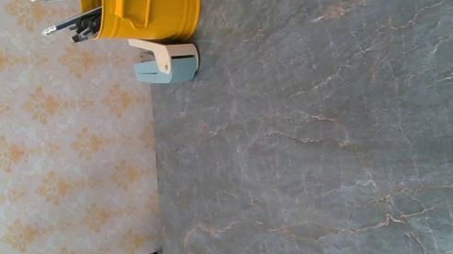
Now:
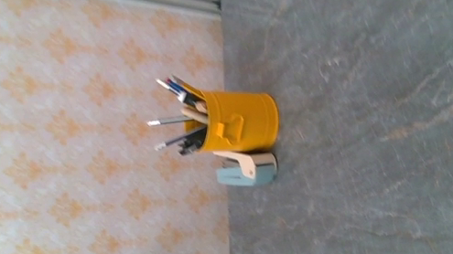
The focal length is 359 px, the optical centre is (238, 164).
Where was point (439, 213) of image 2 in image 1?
[372, 116]
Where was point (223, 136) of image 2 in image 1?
[124, 17]
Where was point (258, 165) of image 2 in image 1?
[174, 58]
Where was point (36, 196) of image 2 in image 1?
out of view
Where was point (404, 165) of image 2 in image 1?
[337, 55]
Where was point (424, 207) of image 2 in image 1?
[355, 109]
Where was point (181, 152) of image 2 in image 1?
[74, 38]
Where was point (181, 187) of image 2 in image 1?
[98, 87]
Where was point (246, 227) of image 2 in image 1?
[170, 132]
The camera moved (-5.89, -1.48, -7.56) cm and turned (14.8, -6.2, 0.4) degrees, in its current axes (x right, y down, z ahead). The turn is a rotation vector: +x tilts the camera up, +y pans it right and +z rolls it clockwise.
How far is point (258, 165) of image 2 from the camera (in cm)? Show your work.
Same point in image 1: (174, 58)
Lens distortion: small
Corrected for the turn = (174, 58) rotated by (-14.8, 6.2, -0.4) degrees = (215, 155)
Shift in x = 215 - 258 = -43 px
Pixels from centre = 215 - 238 = -23 px
Depth = (focal length * move right - pixels from centre * move ahead) / shift = (359 * (-5.89) - (-23) * (-7.56)) / (-43) = (-2114.51 - 173.88) / (-43) = -2288.39 / (-43) = 53.2 cm
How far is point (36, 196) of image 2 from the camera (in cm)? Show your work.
Same point in image 1: out of view, so can't triangulate
Estimated depth ~ 59.9 cm
